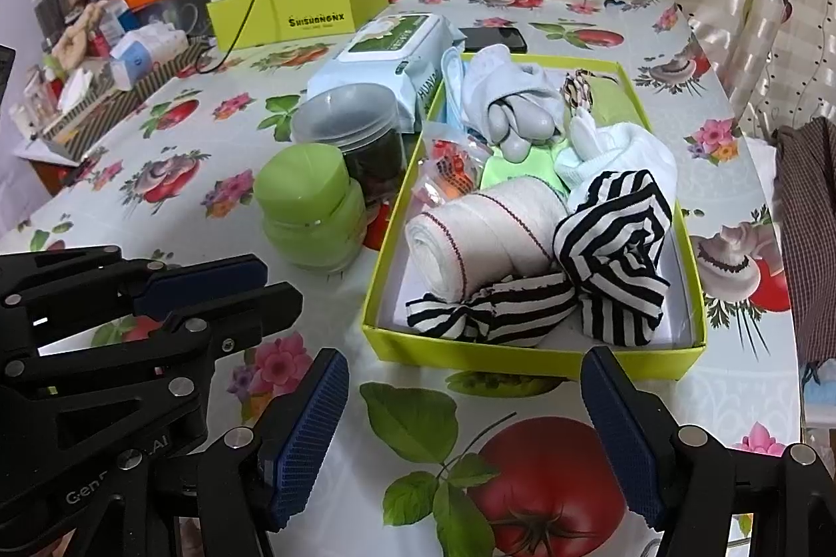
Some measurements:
To carry something from the rolled white bandage over to the green lidded jar, which direction in the camera image does the arm travel, left or right?
left
Suppose the rolled white bandage is centered in the frame; which way should the camera turn to center the green lidded jar instead, right or left?
left
